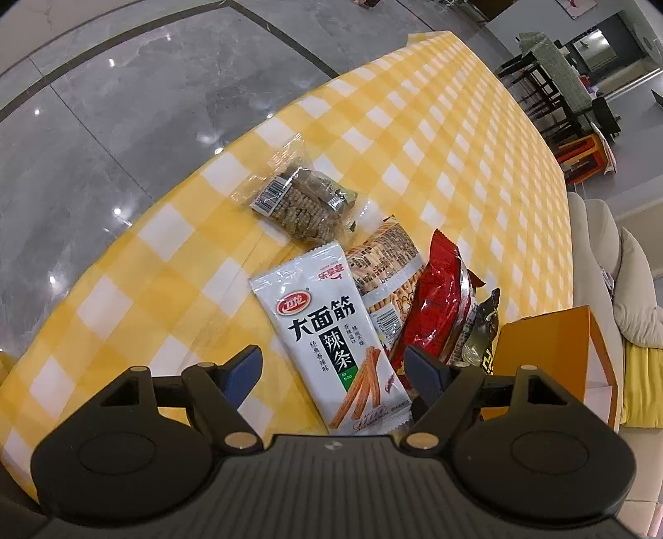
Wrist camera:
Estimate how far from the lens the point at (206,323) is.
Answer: 17.2cm
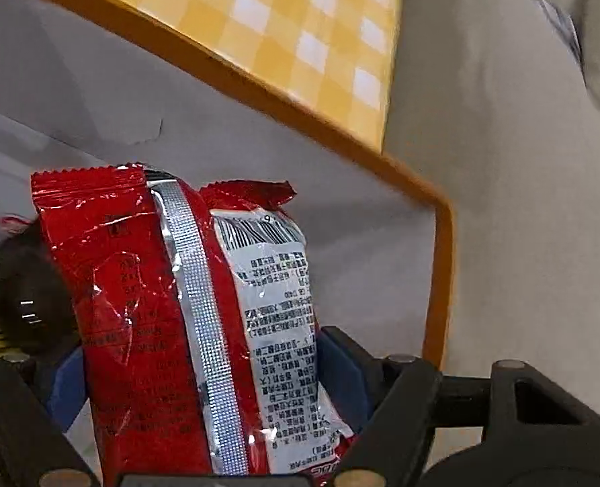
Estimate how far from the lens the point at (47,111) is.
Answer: 19.4cm
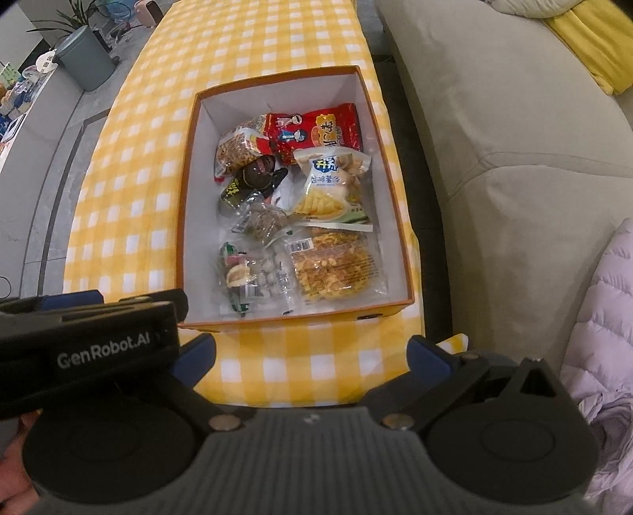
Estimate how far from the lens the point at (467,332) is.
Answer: 46.8cm
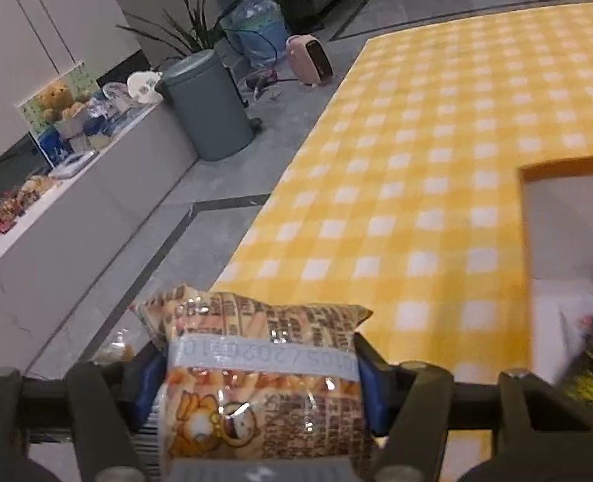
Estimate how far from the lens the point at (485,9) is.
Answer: 222.0cm
